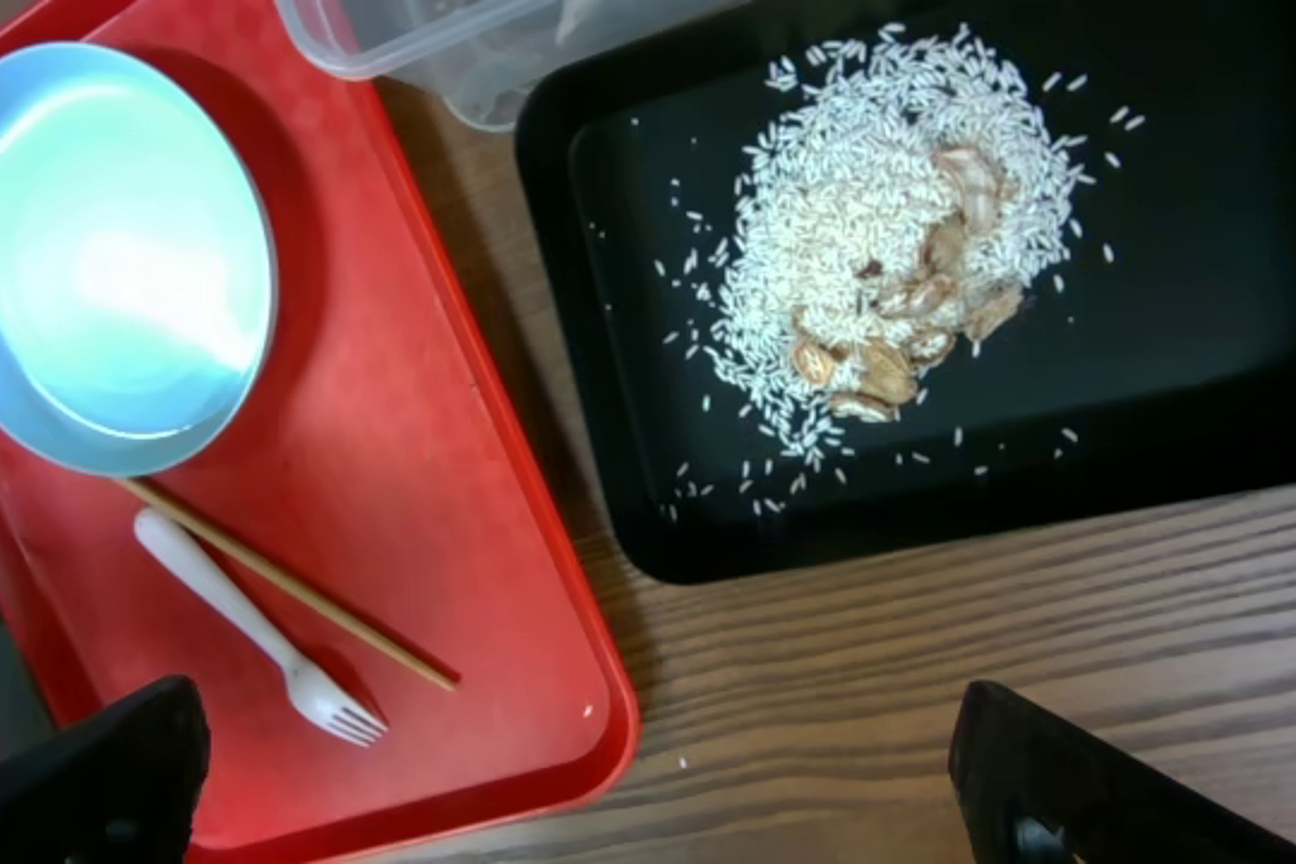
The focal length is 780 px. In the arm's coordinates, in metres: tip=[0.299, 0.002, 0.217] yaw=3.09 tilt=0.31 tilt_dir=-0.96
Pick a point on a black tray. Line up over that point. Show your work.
Black tray: pixel (1179, 361)
Spot straight below the gripper: (689, 417)
Offset right in the image ≈ 0.167 m
Offset up in the image ≈ 0.028 m
Image right, in the arm's axes = (cos(yaw), sin(yaw)) = (cos(3.09), sin(3.09)) = (-0.999, 0.052)
Image up, in the arm's axes = (-sin(yaw), cos(yaw)) = (-0.052, -0.999)
Move = offset right × image right + offset up × image up = 0.167 × (-0.999, 0.052) + 0.028 × (-0.052, -0.999) = (-0.168, -0.019) m
Target = tip + move = (0.299, 0.002) + (-0.168, -0.019) = (0.131, -0.017) m
Length of the move = √((-0.168)² + (-0.019)²) = 0.169 m
Lined up to begin with (within 0.02 m)? 0.169 ≥ 0.02, so no
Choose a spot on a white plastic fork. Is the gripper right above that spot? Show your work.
White plastic fork: pixel (315, 694)
Spot straight below the gripper: (689, 417)
Offset right in the image ≈ -0.170 m
Offset up in the image ≈ -0.139 m
Image right, in the arm's axes = (cos(yaw), sin(yaw)) = (cos(3.09), sin(3.09)) = (-0.999, 0.052)
Image up, in the arm's axes = (-sin(yaw), cos(yaw)) = (-0.052, -0.999)
Move = offset right × image right + offset up × image up = -0.170 × (-0.999, 0.052) + (-0.139) × (-0.052, -0.999) = (0.177, 0.130) m
Target = tip + move = (0.299, 0.002) + (0.177, 0.130) = (0.476, 0.132) m
Length of the move = √(0.177² + 0.130²) = 0.220 m
Lined up (within 0.02 m)? 0.220 ≥ 0.02, so no
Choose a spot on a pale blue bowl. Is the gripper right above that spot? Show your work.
Pale blue bowl: pixel (92, 236)
Spot straight below the gripper: (689, 417)
Offset right in the image ≈ -0.271 m
Offset up in the image ≈ 0.072 m
Image right, in the arm's axes = (cos(yaw), sin(yaw)) = (cos(3.09), sin(3.09)) = (-0.999, 0.052)
Image up, in the arm's axes = (-sin(yaw), cos(yaw)) = (-0.052, -0.999)
Move = offset right × image right + offset up × image up = -0.271 × (-0.999, 0.052) + 0.072 × (-0.052, -0.999) = (0.267, -0.086) m
Target = tip + move = (0.299, 0.002) + (0.267, -0.086) = (0.566, -0.084) m
Length of the move = √(0.267² + (-0.086)²) = 0.281 m
Lined up (within 0.02 m)? 0.281 ≥ 0.02, so no
